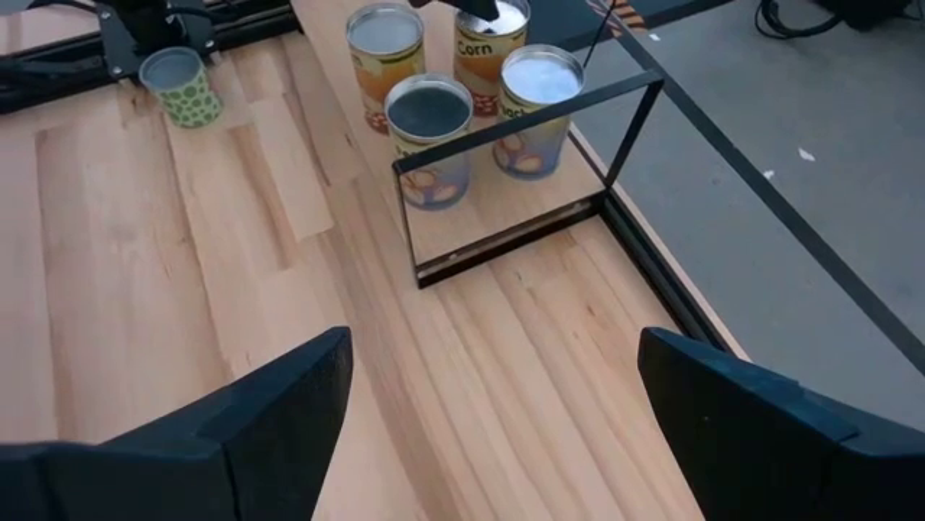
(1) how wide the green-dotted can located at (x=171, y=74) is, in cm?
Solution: The breadth of the green-dotted can located at (x=171, y=74) is about 5.4 cm.
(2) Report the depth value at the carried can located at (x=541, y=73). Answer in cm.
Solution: The estimated depth of the carried can located at (x=541, y=73) from the camera is 38.3 cm.
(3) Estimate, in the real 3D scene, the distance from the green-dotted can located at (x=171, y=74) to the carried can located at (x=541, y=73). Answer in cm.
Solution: The straight-line distance between the green-dotted can located at (x=171, y=74) and the carried can located at (x=541, y=73) is 39.8 cm.
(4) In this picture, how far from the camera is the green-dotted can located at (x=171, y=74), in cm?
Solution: The range from the camera to the green-dotted can located at (x=171, y=74) is 50.1 cm.
